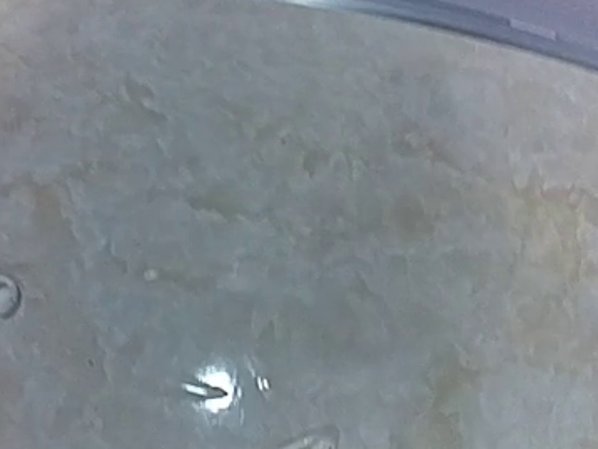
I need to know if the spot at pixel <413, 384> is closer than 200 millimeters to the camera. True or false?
False
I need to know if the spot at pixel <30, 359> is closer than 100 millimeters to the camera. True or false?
False
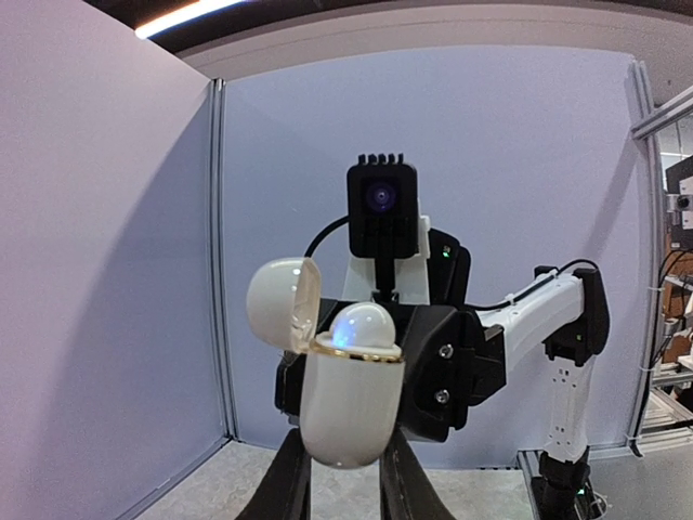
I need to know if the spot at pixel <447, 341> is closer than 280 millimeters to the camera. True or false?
True
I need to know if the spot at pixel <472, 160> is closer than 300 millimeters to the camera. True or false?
False
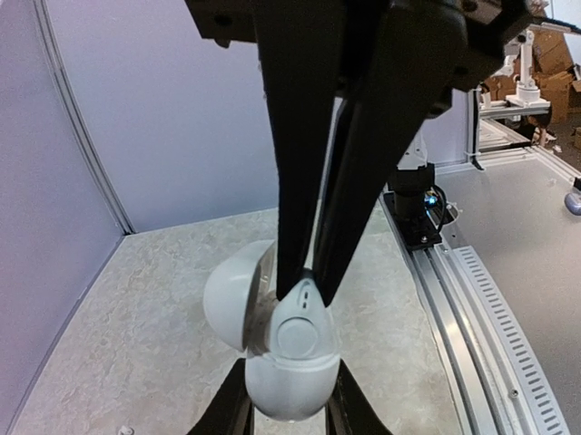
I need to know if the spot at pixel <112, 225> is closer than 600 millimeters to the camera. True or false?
False
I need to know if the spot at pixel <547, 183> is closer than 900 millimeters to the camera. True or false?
True
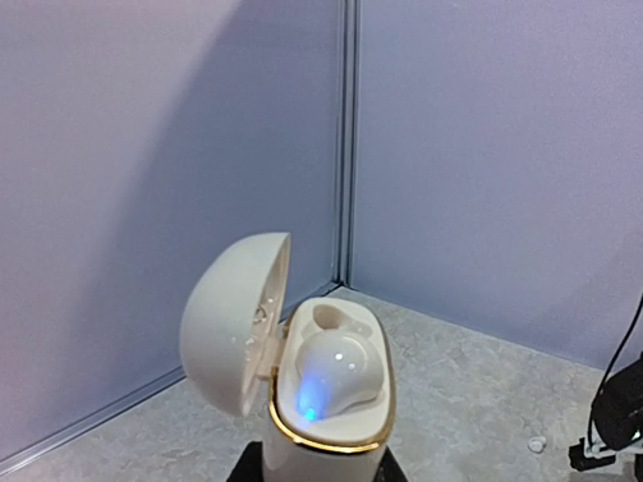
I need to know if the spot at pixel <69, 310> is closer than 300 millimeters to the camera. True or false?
False
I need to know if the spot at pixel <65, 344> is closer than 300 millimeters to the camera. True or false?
False
